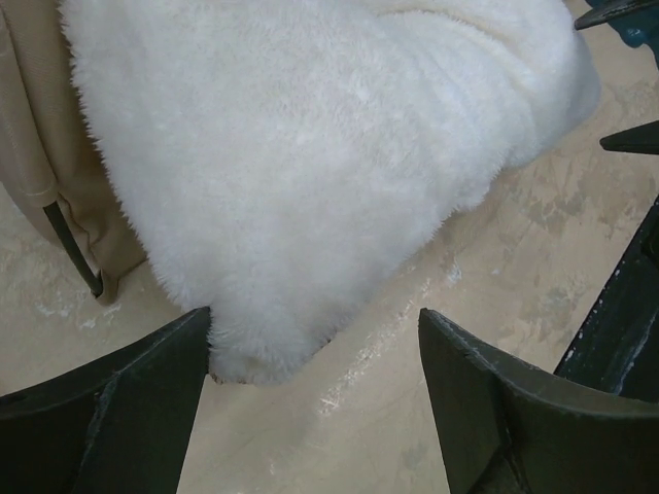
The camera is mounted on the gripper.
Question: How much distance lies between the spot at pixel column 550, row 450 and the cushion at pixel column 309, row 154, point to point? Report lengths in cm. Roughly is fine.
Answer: 12 cm.

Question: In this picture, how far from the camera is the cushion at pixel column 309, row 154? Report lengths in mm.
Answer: 147 mm.

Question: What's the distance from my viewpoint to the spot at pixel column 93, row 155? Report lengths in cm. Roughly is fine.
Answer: 18 cm.

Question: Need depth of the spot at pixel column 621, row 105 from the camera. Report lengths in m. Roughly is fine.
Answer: 0.48 m.

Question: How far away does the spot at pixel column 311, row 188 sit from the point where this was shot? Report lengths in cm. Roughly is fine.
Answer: 15 cm.

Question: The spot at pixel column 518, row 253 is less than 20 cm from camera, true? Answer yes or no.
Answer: No.

